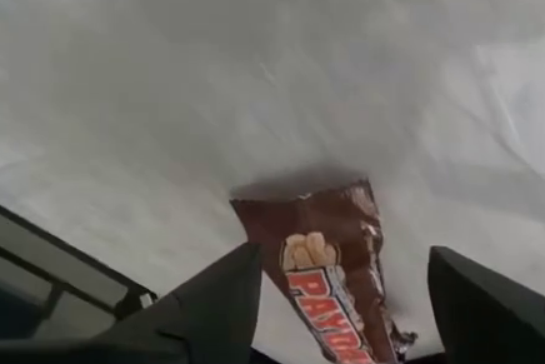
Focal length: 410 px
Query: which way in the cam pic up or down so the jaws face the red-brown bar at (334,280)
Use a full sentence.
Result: To face the red-brown bar at (334,280) head-on, the arm should shift in its camera frame down.
